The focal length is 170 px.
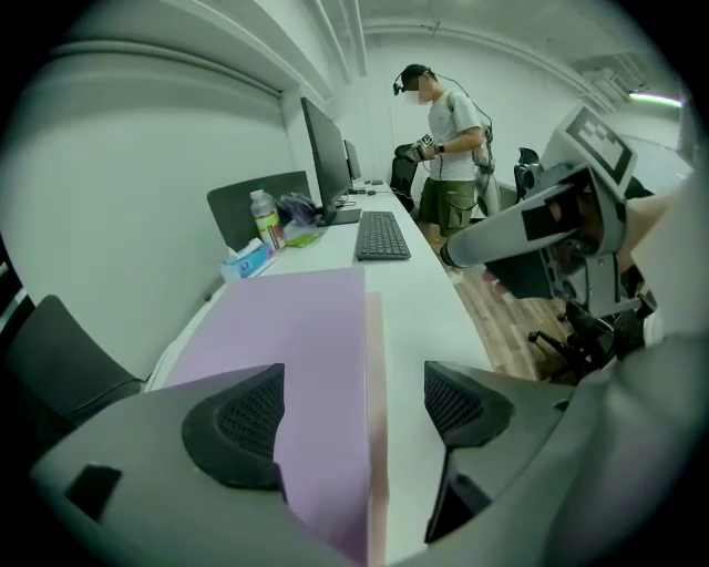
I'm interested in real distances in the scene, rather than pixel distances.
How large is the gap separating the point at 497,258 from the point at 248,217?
640 mm

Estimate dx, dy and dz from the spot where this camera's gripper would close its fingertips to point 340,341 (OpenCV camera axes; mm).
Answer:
(-23, 3, 44)

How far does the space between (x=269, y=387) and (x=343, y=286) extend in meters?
0.16

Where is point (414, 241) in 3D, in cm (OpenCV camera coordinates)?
(17.1, -11.9, 46.8)

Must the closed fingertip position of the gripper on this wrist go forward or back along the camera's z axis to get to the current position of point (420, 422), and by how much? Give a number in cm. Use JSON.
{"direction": "forward", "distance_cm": 3.0}

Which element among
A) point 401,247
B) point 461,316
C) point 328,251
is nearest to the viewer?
point 461,316

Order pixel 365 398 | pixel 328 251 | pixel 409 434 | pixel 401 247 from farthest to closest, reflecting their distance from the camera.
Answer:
pixel 328 251 > pixel 401 247 > pixel 409 434 > pixel 365 398

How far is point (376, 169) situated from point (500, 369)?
8.256 feet

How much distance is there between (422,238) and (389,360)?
15.72 inches

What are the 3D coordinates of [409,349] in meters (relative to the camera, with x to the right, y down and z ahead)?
(0.072, 0.092, 0.213)

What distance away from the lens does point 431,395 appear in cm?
7.4

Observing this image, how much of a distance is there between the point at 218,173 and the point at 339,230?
0.67m

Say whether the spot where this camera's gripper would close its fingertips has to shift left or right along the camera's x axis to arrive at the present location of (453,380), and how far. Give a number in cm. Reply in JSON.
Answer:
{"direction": "right", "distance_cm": 3.2}

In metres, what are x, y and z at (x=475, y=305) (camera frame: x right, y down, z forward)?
(0.931, 0.178, 1.140)

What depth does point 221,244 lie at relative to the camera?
625 millimetres

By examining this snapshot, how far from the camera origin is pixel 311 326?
17.2cm

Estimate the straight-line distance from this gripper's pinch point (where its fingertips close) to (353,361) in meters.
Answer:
0.03

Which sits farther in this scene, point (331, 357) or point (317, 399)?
point (331, 357)

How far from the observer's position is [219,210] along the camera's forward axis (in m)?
0.38

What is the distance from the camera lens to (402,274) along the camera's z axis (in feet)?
1.15

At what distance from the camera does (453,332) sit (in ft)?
0.73

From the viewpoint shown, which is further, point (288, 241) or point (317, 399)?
point (288, 241)

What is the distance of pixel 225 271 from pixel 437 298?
1.680 ft

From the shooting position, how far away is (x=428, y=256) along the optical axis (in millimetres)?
398

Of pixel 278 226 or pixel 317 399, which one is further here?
pixel 278 226

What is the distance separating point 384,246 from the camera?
42.0 centimetres

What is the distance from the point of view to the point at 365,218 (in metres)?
0.62
